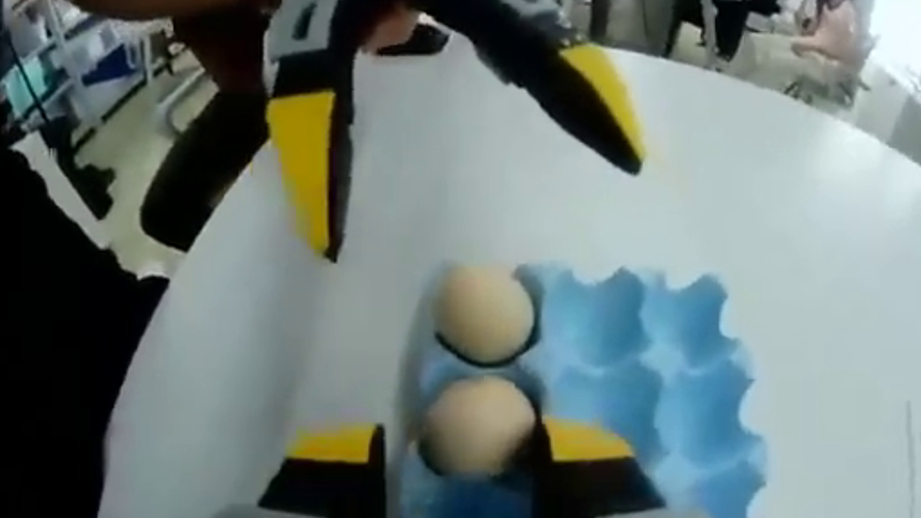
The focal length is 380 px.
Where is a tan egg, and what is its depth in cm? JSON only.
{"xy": [484, 311], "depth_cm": 13.9}
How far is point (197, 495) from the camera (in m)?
0.125
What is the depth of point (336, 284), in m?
0.206
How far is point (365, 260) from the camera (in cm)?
21.6
